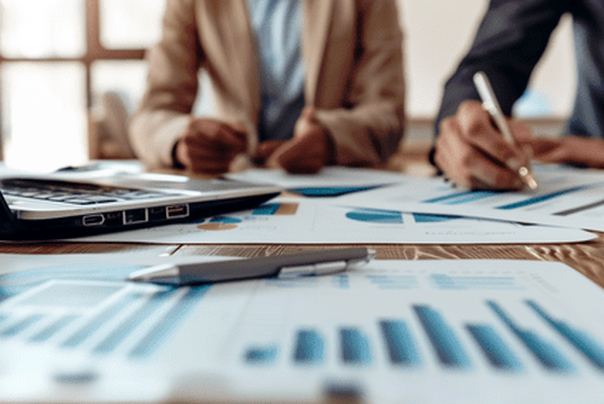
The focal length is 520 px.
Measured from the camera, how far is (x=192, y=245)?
12.9 inches

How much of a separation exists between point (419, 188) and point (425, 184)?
4 centimetres

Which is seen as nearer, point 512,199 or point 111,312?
point 111,312

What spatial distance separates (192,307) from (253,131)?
91 centimetres

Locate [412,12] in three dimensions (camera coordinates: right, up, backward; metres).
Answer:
(0.58, 1.00, -2.74)

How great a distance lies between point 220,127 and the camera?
0.74m

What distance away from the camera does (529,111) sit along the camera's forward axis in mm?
2728

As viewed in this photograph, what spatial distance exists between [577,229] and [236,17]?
2.97 feet

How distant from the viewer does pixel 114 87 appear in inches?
123

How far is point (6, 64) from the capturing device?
10.2ft

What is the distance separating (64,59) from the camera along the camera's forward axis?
307 cm

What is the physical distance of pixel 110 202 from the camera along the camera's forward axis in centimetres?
34

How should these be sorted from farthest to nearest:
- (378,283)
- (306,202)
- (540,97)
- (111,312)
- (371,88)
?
1. (540,97)
2. (371,88)
3. (306,202)
4. (378,283)
5. (111,312)

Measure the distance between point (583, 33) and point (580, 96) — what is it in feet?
0.42

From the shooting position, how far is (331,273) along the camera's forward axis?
262 millimetres

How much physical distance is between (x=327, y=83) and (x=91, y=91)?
2421 millimetres

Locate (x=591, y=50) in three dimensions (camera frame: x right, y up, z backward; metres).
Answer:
(0.56, 0.29, -1.02)

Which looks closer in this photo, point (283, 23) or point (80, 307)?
point (80, 307)

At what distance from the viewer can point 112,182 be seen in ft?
1.53

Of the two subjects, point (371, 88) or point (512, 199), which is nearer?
point (512, 199)

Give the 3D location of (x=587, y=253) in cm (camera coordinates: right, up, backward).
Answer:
(17, -3, -31)

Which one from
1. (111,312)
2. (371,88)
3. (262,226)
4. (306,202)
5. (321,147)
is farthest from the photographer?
(371,88)

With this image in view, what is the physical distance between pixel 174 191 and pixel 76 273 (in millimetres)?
166
